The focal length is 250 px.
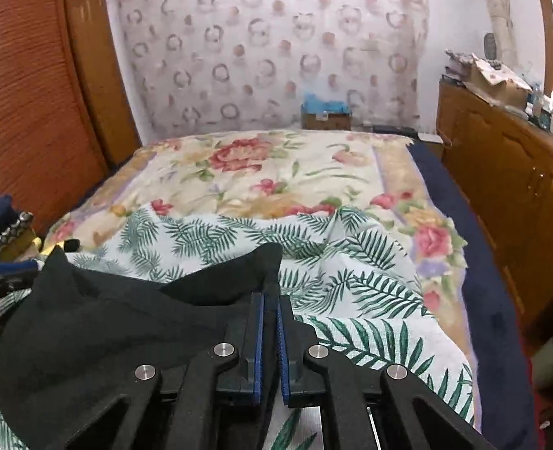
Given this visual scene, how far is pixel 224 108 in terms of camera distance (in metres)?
1.709

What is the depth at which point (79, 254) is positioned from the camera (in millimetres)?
516

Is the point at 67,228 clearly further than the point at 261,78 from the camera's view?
No

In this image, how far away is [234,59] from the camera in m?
1.464

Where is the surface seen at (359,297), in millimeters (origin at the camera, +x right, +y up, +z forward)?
(87, -74, 248)

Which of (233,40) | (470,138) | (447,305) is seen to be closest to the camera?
(447,305)

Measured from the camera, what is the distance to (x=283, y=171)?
856 millimetres

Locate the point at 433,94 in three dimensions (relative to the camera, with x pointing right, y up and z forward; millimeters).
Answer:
(1112, 922, 1370)

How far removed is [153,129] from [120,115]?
13.35 inches

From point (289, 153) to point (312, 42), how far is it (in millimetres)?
1006

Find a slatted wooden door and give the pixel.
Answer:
[14,96]

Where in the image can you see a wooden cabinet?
(523, 175)

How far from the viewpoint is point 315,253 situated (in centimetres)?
51.5

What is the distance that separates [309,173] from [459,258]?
0.533m

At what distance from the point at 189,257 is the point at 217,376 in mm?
507

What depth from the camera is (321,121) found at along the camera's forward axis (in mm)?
1464

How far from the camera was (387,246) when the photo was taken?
425 millimetres

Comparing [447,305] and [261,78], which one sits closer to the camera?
[447,305]

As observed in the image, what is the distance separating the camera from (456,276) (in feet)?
1.432
